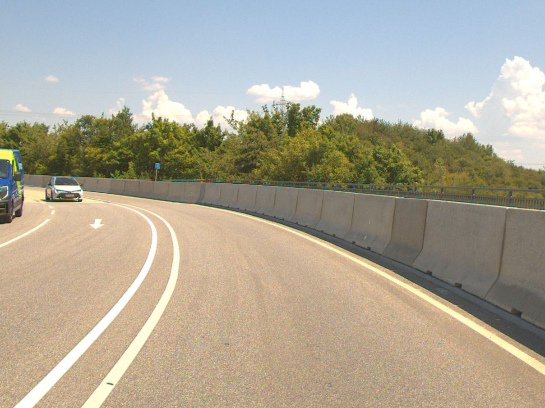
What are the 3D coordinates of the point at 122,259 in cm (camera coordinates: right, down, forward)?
(-284, 99, 1401)

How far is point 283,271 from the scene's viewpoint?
12149mm

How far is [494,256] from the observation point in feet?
30.4

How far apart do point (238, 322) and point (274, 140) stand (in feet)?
147

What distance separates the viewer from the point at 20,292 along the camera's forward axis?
1000cm

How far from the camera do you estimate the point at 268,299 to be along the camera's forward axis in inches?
369

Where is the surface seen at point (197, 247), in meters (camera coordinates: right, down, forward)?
(-1.68, 0.92, 16.62)

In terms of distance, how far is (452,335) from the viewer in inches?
280

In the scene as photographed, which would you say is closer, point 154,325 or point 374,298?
point 154,325

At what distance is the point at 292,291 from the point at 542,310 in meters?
3.63

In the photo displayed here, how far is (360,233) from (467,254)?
6.64 meters

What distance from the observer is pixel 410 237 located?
43.5 ft

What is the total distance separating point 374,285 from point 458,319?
8.94ft

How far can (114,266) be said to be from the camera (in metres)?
13.0

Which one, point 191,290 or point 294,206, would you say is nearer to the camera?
point 191,290

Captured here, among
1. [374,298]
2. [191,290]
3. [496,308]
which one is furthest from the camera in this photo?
[191,290]

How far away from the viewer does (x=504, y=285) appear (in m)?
8.66

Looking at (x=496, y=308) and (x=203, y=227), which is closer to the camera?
(x=496, y=308)

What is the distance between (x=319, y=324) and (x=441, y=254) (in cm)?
423

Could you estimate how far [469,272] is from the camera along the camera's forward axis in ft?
32.5

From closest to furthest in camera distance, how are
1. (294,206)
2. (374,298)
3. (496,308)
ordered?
1. (496,308)
2. (374,298)
3. (294,206)

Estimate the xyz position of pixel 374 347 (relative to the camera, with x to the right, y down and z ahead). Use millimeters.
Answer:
(922, 1235, 6578)

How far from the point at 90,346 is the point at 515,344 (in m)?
3.91
